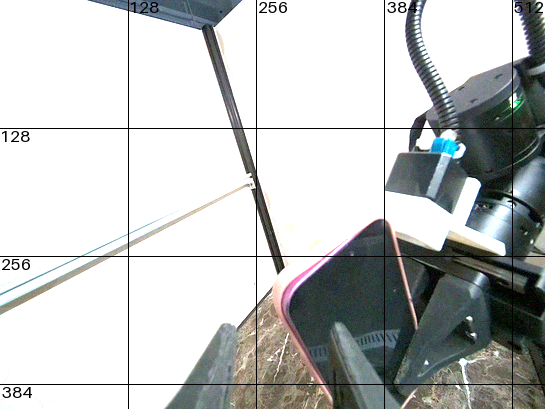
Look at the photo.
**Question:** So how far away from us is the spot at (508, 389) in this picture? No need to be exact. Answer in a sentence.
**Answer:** I'd estimate 15 inches.

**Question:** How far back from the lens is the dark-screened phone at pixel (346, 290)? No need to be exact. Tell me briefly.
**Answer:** About 5 inches.

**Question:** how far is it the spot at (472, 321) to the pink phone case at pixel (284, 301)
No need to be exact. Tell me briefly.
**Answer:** Straight line: 5 inches.

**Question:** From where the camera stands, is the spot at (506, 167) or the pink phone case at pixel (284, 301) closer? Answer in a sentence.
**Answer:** That would be the pink phone case at pixel (284, 301).

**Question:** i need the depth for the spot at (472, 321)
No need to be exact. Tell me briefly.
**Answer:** Estimated at 6 inches.

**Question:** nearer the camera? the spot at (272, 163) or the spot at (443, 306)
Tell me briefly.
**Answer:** The spot at (443, 306).

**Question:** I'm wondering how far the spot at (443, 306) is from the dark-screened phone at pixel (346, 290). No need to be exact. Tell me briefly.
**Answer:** Roughly 3 inches.

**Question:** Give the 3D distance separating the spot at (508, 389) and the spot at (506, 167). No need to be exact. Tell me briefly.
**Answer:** approx 19 inches

